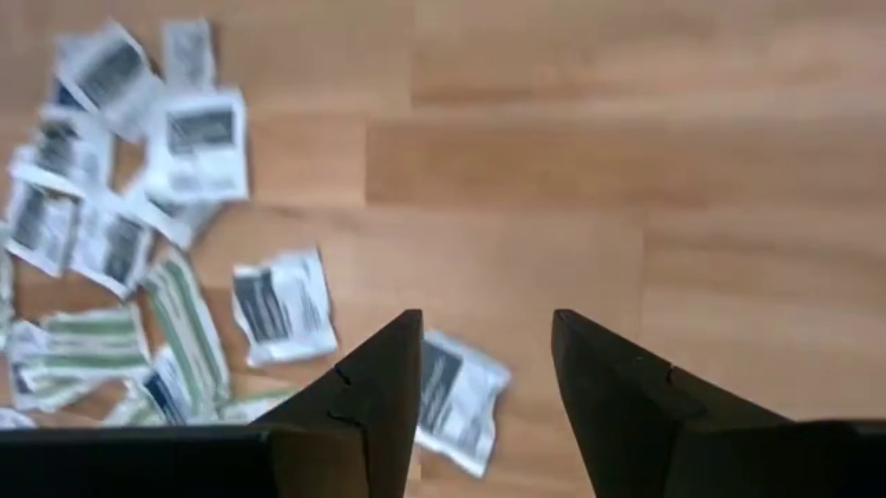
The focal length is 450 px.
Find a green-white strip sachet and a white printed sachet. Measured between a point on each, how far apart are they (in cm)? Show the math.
Green-white strip sachet: at (176, 302), depth ≈ 23.9 cm
White printed sachet: at (465, 379), depth ≈ 18.8 cm
Difference in the image plane ≈ 15.6 cm
Depth difference = 23.9 − 18.8 = 5.1 cm
Straight-line distance = √(difference in the image plane² + depth difference²) = √(15.6² + 5.1²) = 16.4 cm
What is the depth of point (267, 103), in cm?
21.6
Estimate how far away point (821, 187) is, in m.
0.147
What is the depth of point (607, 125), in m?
0.168
